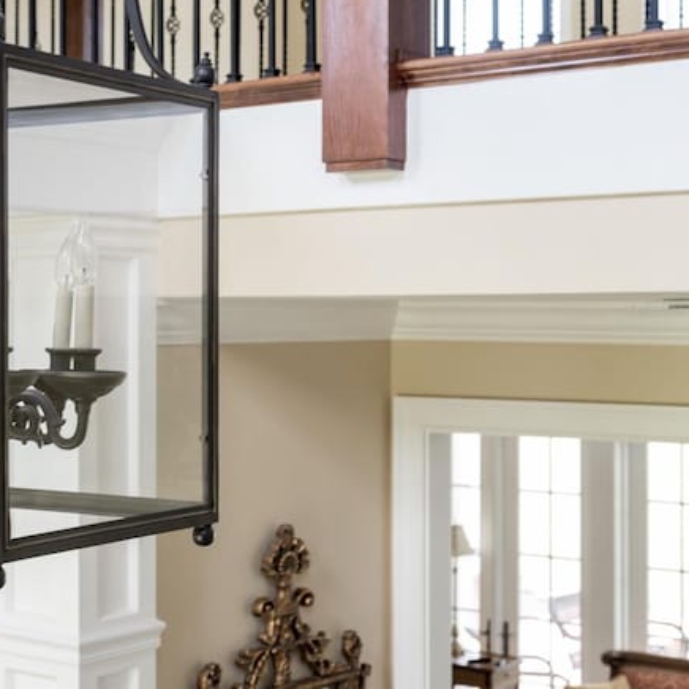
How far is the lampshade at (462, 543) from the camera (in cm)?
825.0
